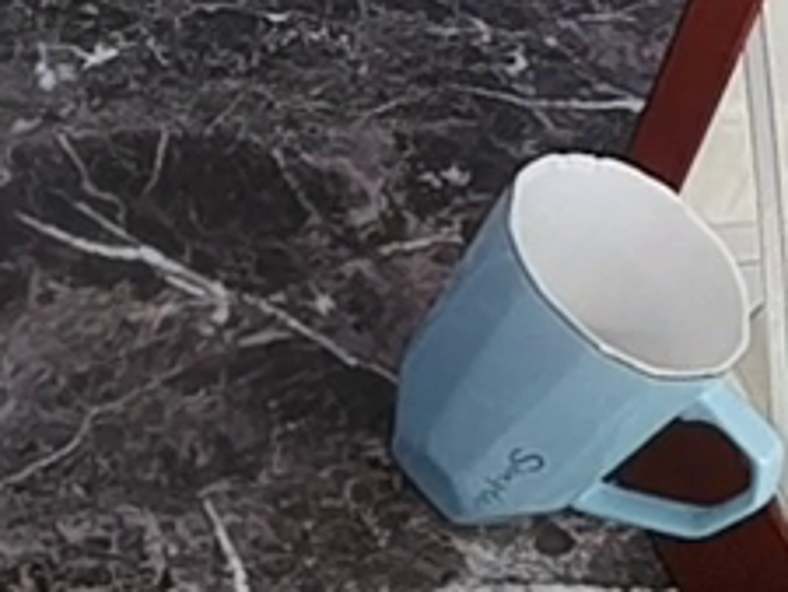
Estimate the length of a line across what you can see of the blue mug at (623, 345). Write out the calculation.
Physical size ≈ 9.8 cm
Opposite edges: (416, 329), (741, 355)
Size in the image = √((741 − 416)² + (355 − 329)²) = 326 px
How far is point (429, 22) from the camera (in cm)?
57.3
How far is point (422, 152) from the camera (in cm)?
51.0
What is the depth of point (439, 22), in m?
0.576
